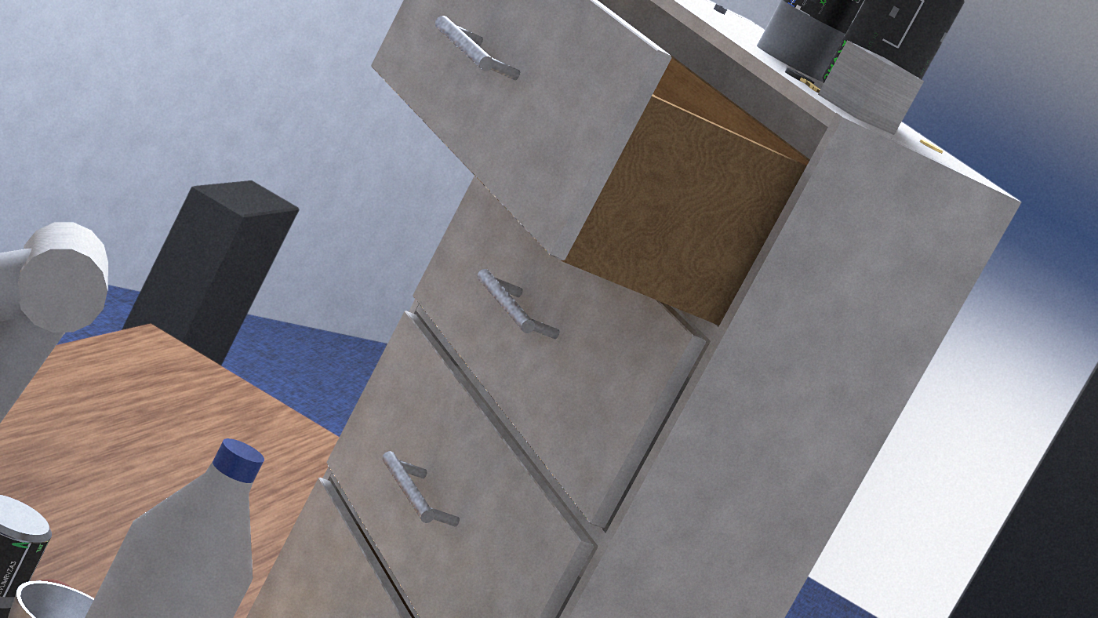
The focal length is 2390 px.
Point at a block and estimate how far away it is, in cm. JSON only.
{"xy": [870, 88], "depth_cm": 164.3}
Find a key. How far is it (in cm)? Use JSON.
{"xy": [802, 79], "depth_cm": 170.8}
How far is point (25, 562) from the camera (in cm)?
177.5
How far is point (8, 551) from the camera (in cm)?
176.3
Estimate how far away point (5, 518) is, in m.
1.774
